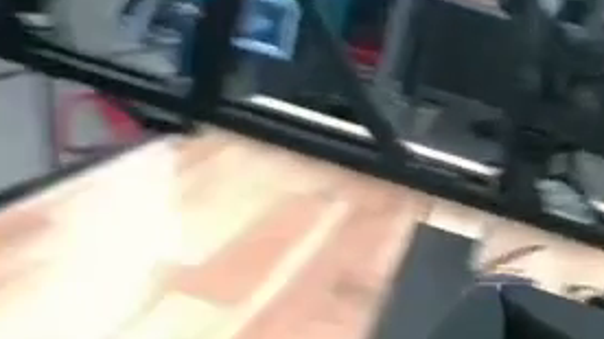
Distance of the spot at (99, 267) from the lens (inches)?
18.9 in
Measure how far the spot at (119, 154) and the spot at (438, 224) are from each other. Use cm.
30.2 cm
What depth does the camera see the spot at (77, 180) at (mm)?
600 mm
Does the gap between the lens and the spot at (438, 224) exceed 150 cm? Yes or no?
no
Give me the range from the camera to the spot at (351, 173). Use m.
0.768 m
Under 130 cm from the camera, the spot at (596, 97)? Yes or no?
yes
